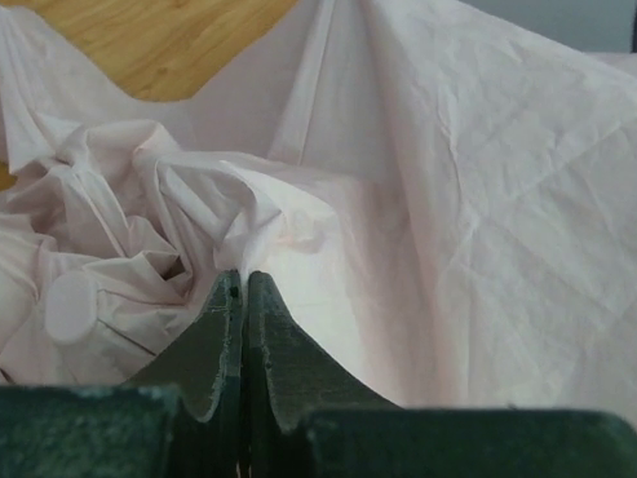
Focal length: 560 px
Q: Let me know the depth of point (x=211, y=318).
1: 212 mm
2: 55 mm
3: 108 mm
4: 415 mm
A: 3
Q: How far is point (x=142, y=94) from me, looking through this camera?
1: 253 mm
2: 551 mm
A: 2
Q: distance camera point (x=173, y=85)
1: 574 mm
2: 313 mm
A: 1
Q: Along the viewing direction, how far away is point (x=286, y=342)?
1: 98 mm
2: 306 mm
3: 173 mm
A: 1
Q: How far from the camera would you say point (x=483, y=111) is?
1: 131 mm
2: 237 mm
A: 2
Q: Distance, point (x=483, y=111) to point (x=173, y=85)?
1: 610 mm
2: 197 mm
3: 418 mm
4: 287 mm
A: 3
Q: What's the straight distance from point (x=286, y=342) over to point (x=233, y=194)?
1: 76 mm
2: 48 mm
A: 1
